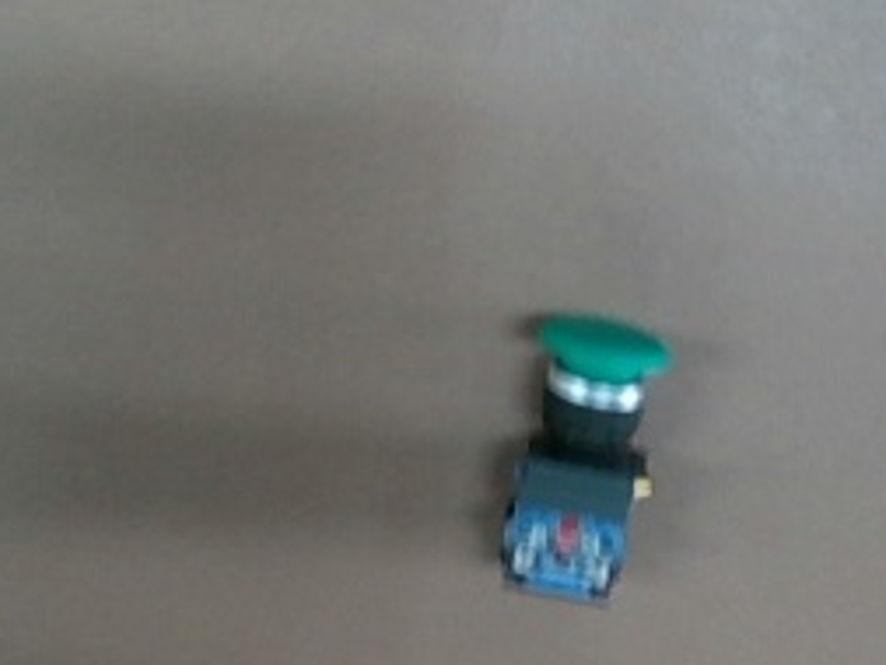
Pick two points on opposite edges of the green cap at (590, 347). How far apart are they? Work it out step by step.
True size ≈ 3.7 cm
Opposite edges: (539, 337), (670, 363)
Apparent size = √((670 - 539)² + (363 - 337)²) = 134 px
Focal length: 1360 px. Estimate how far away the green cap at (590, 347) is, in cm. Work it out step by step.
Depth = focal length × true size / apparent size = 1360 × 3.7 / 134 = 37.6 cm
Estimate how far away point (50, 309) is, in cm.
39.9
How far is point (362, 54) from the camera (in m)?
0.382
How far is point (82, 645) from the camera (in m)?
0.429
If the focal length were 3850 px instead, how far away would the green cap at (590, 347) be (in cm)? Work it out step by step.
Depth = focal length × true size / apparent size = 3850 × 3.7 / 134 = 106.3 cm
